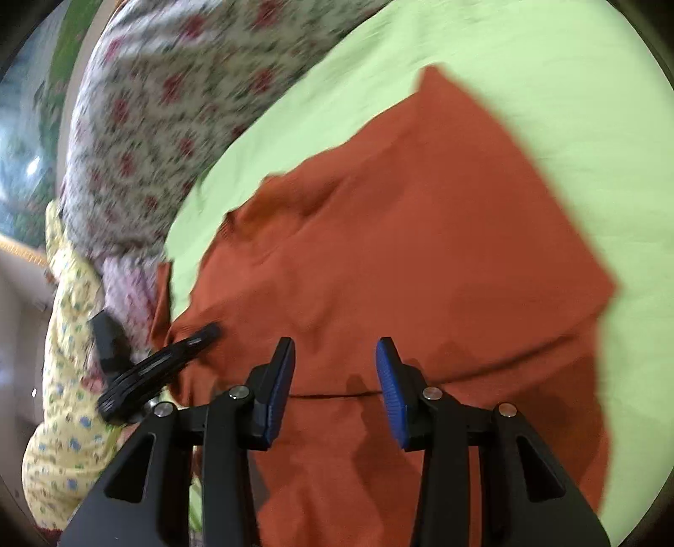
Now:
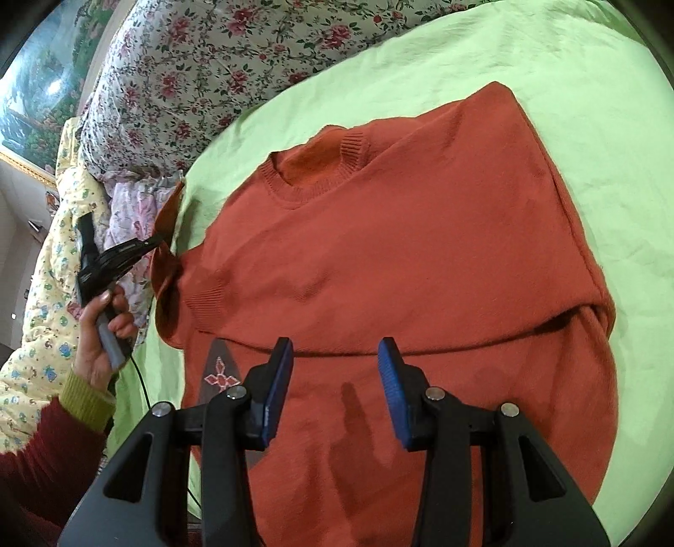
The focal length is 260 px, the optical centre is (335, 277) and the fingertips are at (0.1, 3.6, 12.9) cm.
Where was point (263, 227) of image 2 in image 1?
[234, 284]
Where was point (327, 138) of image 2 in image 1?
[267, 189]
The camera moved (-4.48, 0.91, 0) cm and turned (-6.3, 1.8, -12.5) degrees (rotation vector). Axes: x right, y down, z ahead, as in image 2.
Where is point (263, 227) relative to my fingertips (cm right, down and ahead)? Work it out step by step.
Match in image 1: (234, 284)
Lens distortion: too large to triangulate
Depth by eye ≈ 30.5 cm
Right of the camera ≈ -8.8 cm
Down from the camera ≈ -6.1 cm
From the fingertips = (right, down, depth) - fingertips = (-8.8, -6.1, 30.5) - (0.1, 3.6, 12.9) = (-8.9, -9.7, 17.6) cm
Between the fingers? no
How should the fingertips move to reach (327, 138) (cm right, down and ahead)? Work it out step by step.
Match in image 1: (267, 189)
Lens distortion: significant, but it mostly cancels in the depth
With the camera's turn undone = (267, 189) rotated by (6.3, -1.8, 12.5) degrees = (280, 141)
Parallax in x = 280 - 327 = -47 px
Pixels from centre = 280 - 335 = -55 px
Depth = (focal length × move right - pixels from centre × move ahead) / parallax = (260 × (-4.48) - (-55) × 0) / (-47) = (-1164.8 - 0) / (-47) = -1164.8 / (-47) = 24.8 cm
Right of the camera ≈ -0.9 cm
Down from the camera ≈ -14.8 cm
From the fingertips = (right, down, depth) - fingertips = (-0.9, -14.8, 24.8) - (0.1, 3.6, 12.9) = (-1.0, -18.4, 11.9) cm
Between the fingers? no
